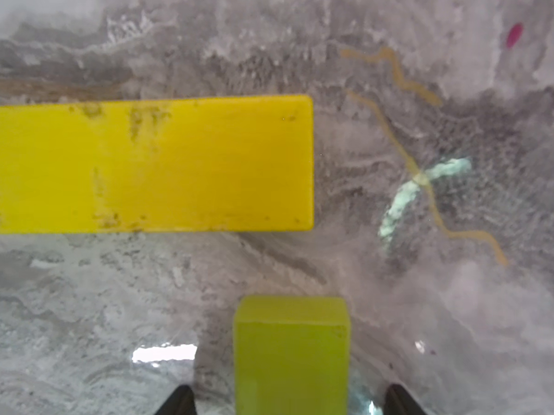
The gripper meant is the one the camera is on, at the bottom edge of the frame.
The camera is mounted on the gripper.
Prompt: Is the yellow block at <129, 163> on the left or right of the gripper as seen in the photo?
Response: left

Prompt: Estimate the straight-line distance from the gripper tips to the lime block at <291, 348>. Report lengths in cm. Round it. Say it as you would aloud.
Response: three centimetres

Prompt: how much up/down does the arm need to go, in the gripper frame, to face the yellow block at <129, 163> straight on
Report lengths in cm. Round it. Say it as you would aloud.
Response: up by seven centimetres

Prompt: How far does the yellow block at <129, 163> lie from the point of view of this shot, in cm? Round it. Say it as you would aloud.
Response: seven centimetres

